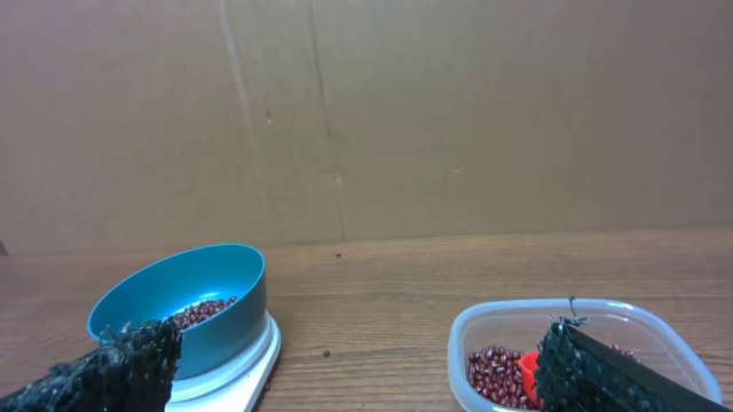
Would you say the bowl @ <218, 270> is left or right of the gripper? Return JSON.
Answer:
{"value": "left"}
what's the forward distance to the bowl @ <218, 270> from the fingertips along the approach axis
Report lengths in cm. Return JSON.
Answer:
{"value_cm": 30.5}
